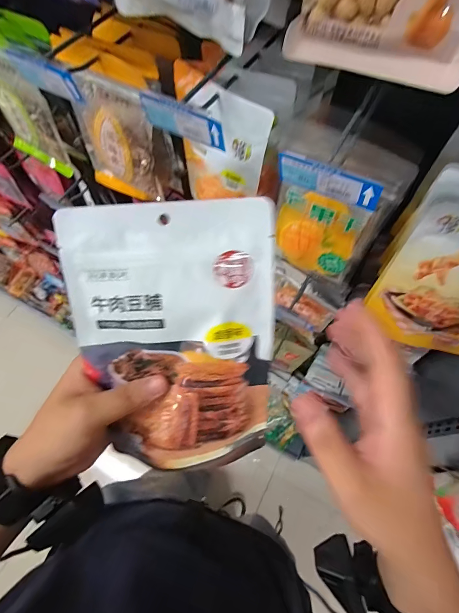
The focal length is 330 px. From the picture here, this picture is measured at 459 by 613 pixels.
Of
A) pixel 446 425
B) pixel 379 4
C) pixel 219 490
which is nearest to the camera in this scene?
pixel 379 4

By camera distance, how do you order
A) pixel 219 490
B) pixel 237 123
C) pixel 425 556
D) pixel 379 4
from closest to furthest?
pixel 425 556
pixel 379 4
pixel 237 123
pixel 219 490

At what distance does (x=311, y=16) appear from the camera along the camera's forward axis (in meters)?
0.27

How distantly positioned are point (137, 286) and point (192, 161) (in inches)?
14.38

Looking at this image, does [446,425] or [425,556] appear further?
[446,425]

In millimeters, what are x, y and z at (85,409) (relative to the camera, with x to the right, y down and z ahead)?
(-110, 78, 251)

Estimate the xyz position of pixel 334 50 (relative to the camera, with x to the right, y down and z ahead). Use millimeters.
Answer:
(90, -219, 283)

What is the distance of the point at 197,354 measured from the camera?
0.860 ft

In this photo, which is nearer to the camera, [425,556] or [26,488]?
[425,556]

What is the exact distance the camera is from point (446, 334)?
0.46 metres

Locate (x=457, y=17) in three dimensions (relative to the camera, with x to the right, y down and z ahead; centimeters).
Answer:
(16.6, -20.9, 23.9)

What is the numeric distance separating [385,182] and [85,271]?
35.2 cm

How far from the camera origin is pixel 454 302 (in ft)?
1.34

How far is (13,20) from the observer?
51.0 cm

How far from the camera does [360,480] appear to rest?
0.21 meters

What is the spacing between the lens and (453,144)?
43.0cm

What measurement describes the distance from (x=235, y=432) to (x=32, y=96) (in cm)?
61.0

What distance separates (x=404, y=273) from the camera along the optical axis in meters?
0.41

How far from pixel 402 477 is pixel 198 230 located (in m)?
0.21

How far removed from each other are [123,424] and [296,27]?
0.38 metres

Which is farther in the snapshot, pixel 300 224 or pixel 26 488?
pixel 300 224

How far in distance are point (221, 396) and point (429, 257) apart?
0.29 meters

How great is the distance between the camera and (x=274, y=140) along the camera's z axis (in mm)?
473
